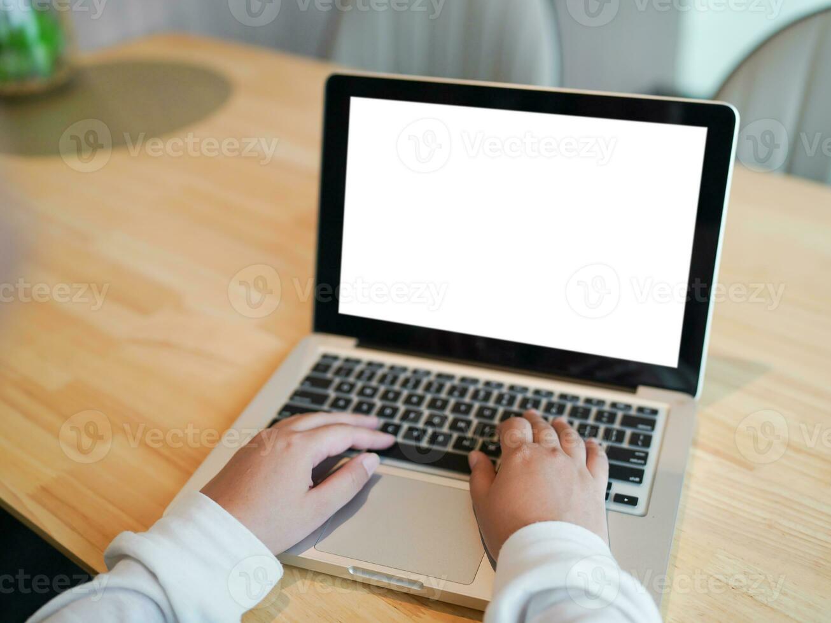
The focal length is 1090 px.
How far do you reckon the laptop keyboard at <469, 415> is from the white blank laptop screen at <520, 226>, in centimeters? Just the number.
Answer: 15.0
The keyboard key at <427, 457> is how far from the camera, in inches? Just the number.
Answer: 31.2
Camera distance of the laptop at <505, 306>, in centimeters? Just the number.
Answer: 85.6
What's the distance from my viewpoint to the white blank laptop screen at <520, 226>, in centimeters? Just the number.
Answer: 84.1
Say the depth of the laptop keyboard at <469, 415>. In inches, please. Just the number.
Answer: 32.3
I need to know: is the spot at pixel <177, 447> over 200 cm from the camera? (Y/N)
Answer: N
